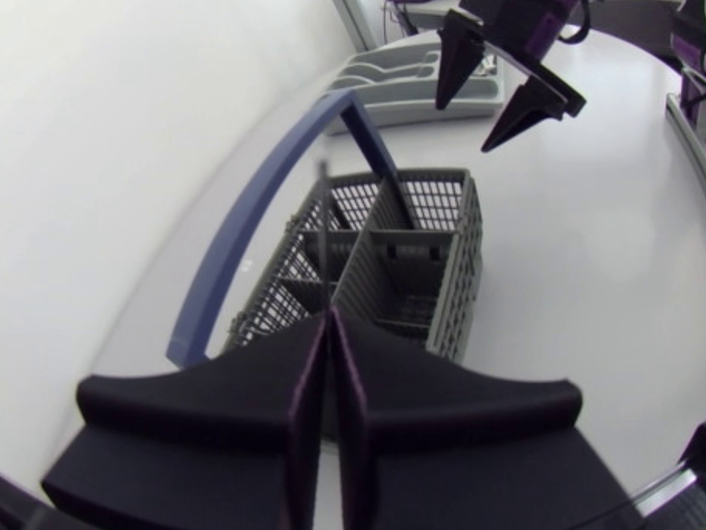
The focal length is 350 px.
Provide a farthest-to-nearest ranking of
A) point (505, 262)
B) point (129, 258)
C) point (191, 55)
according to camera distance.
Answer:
point (191, 55) > point (129, 258) > point (505, 262)

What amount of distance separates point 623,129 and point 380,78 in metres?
0.509

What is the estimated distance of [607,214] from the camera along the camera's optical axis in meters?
0.305

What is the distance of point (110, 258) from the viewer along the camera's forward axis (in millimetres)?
545

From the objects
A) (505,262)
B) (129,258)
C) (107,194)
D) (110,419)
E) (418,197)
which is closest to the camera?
(110,419)

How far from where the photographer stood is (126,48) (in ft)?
1.637

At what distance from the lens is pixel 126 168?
0.556 metres

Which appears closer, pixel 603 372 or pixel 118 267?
pixel 603 372

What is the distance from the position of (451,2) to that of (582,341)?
1253 millimetres

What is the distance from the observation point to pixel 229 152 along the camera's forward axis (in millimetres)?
789

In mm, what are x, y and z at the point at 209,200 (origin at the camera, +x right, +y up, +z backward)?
(-291, 129, -664)

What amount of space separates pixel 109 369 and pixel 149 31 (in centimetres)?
68.3

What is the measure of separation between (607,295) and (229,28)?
97.0cm

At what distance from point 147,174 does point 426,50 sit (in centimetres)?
64.7

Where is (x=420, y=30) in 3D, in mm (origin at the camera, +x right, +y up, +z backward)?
(296, 960, -1200)

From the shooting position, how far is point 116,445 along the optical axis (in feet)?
0.118

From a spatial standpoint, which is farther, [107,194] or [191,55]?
[191,55]

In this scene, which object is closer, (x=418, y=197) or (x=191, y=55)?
(x=418, y=197)

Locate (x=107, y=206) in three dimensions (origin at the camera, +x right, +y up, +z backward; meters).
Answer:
(-0.454, 0.101, -0.530)

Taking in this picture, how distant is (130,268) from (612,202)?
774 mm

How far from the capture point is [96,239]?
1.692 feet

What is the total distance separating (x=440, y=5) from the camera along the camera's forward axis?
98.3 centimetres

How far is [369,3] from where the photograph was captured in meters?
1.224
